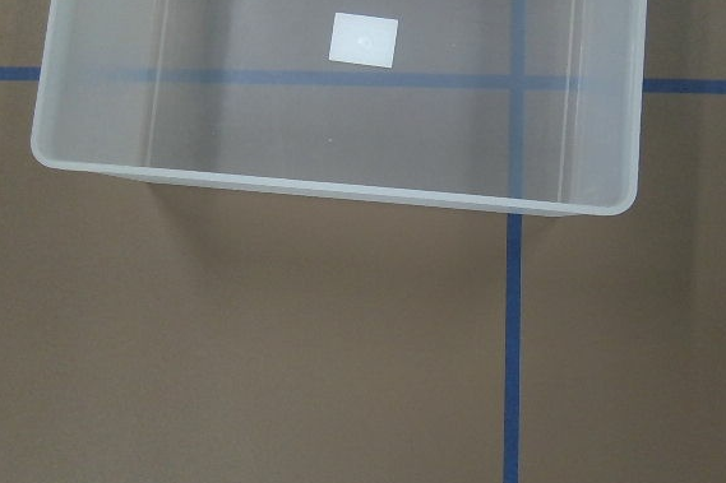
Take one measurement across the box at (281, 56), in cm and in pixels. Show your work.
True size ≈ 32.1 cm
Edges: (46, 45), (641, 75)
Apparent size = √((641 − 46)² + (75 − 45)²) = 596 px
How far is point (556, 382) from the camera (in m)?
0.402
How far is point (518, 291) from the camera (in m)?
0.406
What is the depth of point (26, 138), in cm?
41.9
